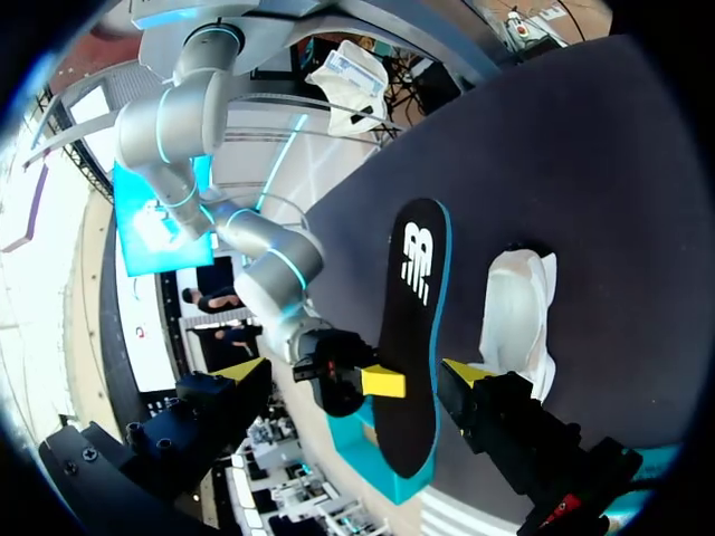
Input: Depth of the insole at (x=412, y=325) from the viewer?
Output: approximately 6.9 inches
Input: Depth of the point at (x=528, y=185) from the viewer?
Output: approximately 10.5 inches
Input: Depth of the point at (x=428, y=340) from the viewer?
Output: approximately 6.3 inches
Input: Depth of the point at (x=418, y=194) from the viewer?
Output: approximately 18.2 inches
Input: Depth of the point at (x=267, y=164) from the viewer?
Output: approximately 153.0 inches
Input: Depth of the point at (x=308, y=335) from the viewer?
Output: approximately 12.1 inches
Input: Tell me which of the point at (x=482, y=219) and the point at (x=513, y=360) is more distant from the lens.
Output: the point at (x=482, y=219)
